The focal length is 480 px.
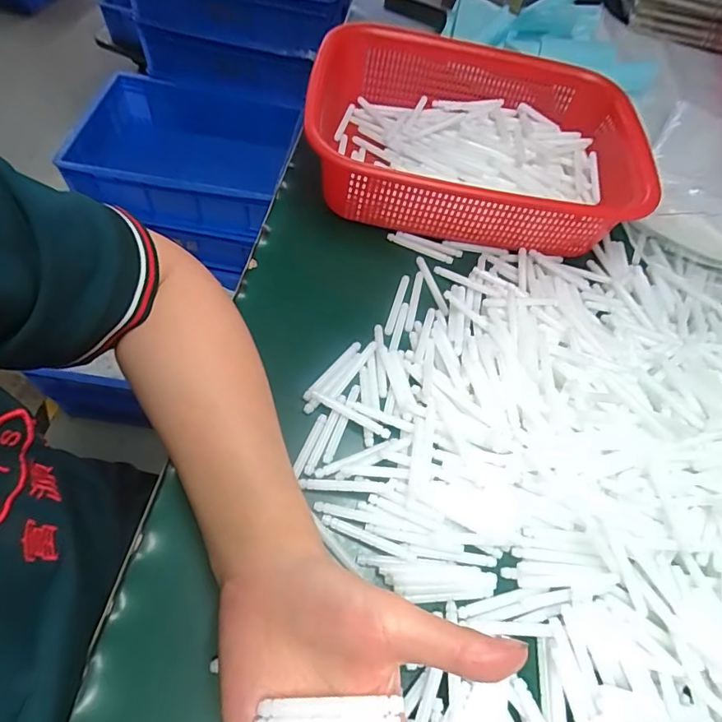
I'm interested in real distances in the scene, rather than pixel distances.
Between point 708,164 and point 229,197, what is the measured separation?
2.242 ft

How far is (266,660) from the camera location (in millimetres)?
203

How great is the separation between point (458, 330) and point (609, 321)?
0.124m

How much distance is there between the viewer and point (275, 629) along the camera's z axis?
20.4cm

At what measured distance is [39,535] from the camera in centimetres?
20.7

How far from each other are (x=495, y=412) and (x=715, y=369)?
181mm

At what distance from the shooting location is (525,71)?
0.451 metres

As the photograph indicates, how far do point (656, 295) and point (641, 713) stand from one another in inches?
12.09

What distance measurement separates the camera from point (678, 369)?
0.352 metres

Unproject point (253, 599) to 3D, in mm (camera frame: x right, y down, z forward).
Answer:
(-47, 104, 211)

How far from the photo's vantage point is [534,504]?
29.3cm

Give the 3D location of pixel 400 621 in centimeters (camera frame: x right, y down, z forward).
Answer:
(1.5, 10.3, 19.2)

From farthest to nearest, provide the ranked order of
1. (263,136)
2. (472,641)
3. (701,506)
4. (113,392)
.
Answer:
(263,136) > (113,392) > (701,506) > (472,641)

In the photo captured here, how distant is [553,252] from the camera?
0.414m

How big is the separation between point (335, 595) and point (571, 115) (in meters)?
0.493

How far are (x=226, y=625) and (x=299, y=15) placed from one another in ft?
3.111

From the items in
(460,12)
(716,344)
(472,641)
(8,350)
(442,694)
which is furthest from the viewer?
(460,12)

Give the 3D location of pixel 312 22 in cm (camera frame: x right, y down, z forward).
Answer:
(-8.4, -59.2, 84.7)

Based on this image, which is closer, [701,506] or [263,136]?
[701,506]

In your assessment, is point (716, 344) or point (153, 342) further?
point (716, 344)

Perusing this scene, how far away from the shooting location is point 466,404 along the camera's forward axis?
31.6 cm

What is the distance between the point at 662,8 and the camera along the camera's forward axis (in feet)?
2.040

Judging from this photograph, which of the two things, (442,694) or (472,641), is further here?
(442,694)
